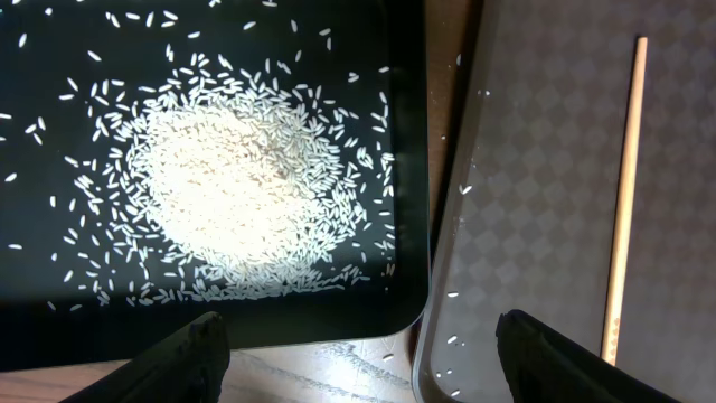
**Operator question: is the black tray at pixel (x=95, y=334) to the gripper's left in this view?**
Yes.

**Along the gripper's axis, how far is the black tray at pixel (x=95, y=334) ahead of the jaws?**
The black tray at pixel (x=95, y=334): 0.07 metres.

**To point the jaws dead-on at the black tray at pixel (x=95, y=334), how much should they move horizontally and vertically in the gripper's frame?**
Move the gripper 0.14 metres to the left and 0.08 metres down.

